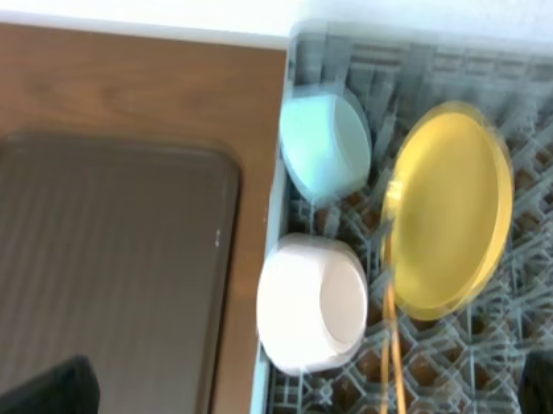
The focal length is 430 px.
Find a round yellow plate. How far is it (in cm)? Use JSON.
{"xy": [449, 197], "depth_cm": 39.8}
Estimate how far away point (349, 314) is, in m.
0.378
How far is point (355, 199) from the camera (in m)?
0.497
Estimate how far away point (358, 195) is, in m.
0.498
